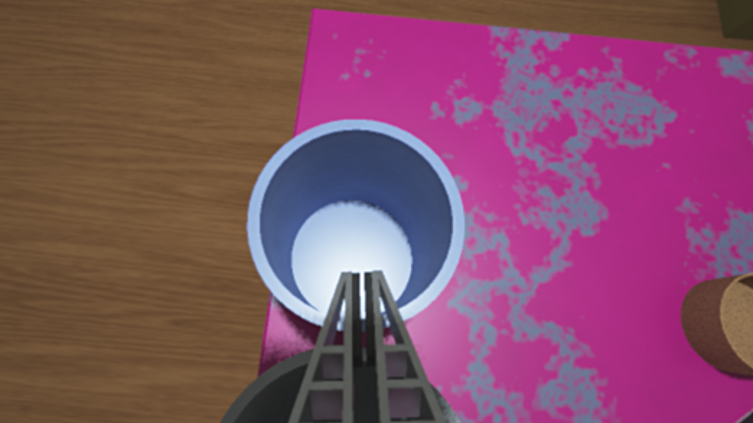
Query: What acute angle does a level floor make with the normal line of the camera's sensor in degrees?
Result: 75
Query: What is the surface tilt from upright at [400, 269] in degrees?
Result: 90
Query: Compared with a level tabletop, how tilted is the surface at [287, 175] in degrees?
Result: 90
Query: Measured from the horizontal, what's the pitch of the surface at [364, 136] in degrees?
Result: 88
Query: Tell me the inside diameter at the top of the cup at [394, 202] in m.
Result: 0.07
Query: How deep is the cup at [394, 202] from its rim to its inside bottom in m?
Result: 0.09
